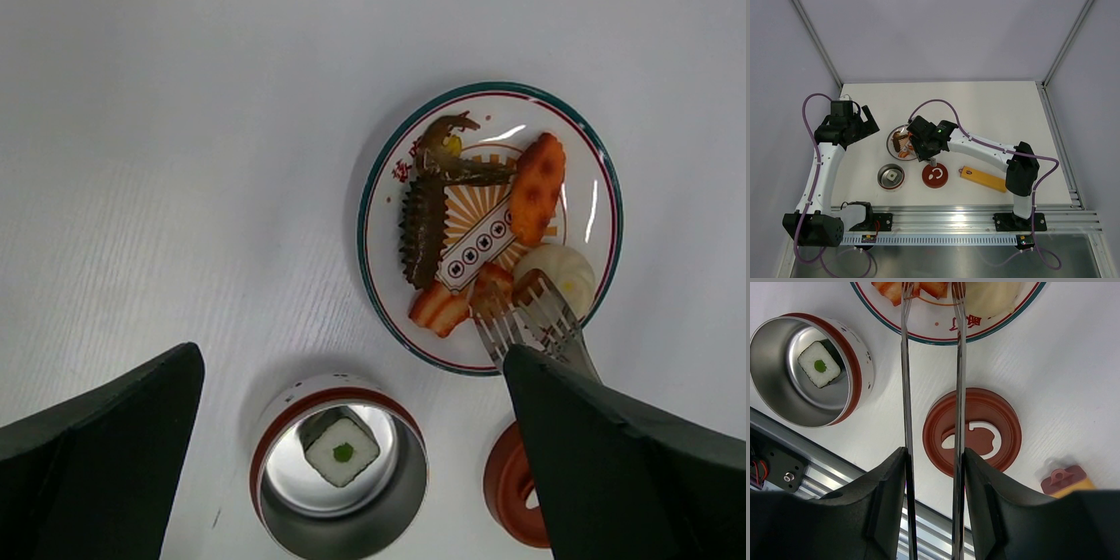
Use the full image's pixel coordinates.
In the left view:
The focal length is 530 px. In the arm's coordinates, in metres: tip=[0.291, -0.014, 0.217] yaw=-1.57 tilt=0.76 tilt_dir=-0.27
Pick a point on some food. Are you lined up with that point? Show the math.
Food: pixel (441, 309)
Going straight down, the gripper lands at: (283, 278)
Error right in the image ≈ 0.106 m
Error up in the image ≈ -0.021 m
Image right, in the arm's axes = (cos(yaw), sin(yaw)) = (cos(-1.57), sin(-1.57)) = (0.001, -1.000)
Image up, in the arm's axes = (-sin(yaw), cos(yaw)) = (1.000, 0.001)
Move = error right × image right + error up × image up = 0.106 × (0.001, -1.000) + (-0.021) × (1.000, 0.001) = (-0.021, -0.106) m
Target = tip + move = (0.291, -0.014) + (-0.021, -0.106) = (0.270, -0.120) m
Length of the move = √((-0.021)² + (-0.106)²) = 0.108 m
Lined up (within 0.02 m)? 0.108 ≥ 0.02, so no
